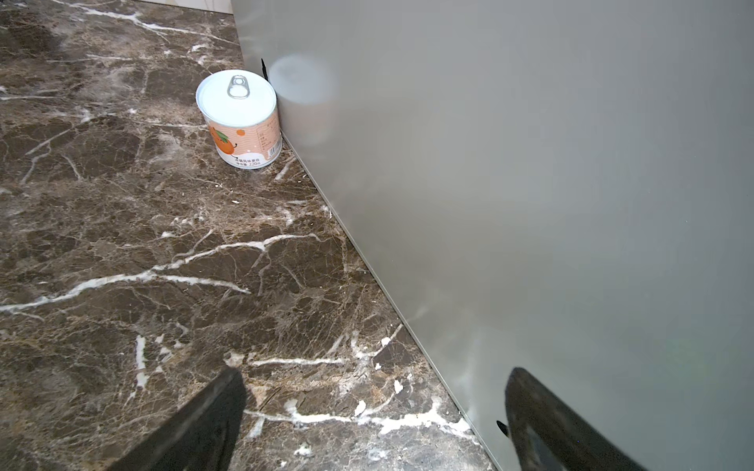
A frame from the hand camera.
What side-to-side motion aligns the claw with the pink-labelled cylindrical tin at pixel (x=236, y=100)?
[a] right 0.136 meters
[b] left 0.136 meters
[b] left 0.136 meters
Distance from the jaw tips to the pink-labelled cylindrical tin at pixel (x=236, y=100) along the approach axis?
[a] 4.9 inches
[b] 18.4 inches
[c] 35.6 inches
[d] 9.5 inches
[d] 9.5 inches
